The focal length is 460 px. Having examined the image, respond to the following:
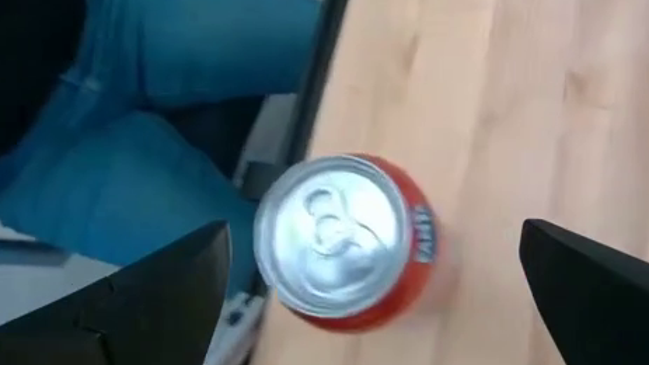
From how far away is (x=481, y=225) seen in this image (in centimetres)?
24.9

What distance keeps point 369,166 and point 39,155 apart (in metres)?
0.571

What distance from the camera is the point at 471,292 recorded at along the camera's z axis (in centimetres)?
24.2

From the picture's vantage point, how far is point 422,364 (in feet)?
0.795

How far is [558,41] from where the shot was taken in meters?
0.257

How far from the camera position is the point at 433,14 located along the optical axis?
292 mm

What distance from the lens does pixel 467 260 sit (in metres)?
0.247

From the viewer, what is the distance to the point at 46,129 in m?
0.571

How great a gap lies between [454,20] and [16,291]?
136.2 cm

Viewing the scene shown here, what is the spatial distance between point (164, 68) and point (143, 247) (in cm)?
24.1

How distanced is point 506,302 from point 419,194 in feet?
0.381

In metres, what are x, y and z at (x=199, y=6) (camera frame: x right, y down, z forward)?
(-0.165, -0.234, 0.596)

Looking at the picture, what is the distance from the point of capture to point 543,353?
0.223m

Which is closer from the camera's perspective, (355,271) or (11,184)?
(355,271)

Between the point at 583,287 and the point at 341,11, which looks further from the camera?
the point at 341,11

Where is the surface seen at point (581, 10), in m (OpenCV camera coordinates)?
(0.152, -0.101, 0.257)

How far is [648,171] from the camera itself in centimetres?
22.5

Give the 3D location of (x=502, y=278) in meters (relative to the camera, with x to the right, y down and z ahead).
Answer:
(0.094, 0.050, 0.238)

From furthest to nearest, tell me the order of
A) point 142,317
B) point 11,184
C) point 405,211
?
point 11,184
point 405,211
point 142,317

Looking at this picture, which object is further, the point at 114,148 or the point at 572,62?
the point at 114,148

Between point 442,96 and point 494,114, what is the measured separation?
3.3 centimetres

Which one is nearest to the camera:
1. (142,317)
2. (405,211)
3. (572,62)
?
(142,317)

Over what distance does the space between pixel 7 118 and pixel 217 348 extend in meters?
0.440
